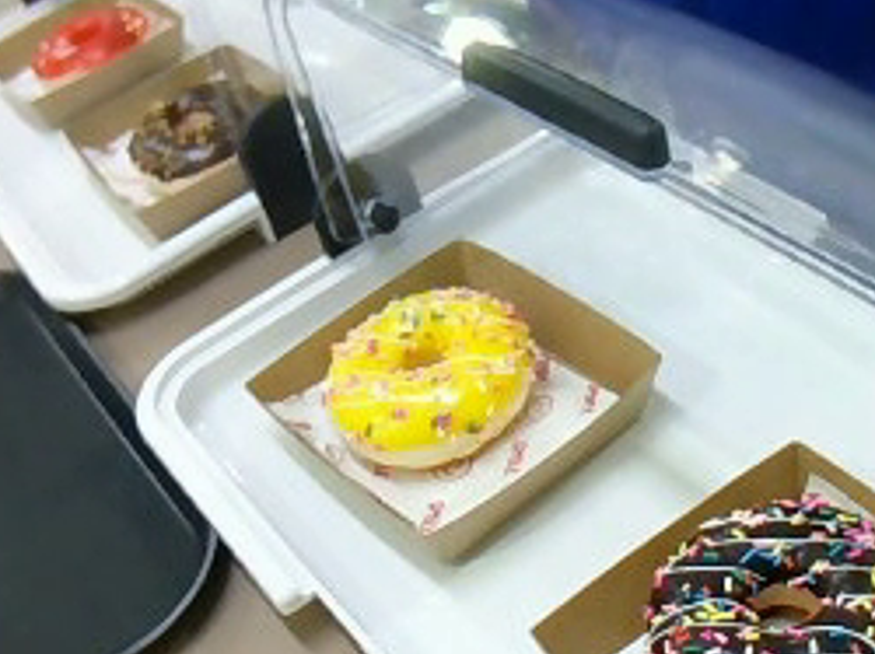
<question>If a robot misplaced the dark sprinkled donut located at (782, 617) onto the yellow donut located at (432, 379)'s location, which direction in the image fixes it, right or left?
1. right
2. left</question>
<answer>1</answer>
<question>If the dark sprinkled donut located at (782, 617) were turned to face away from the yellow donut located at (432, 379), which way would it face in the image, left or right?
1. left
2. right</question>
<answer>2</answer>
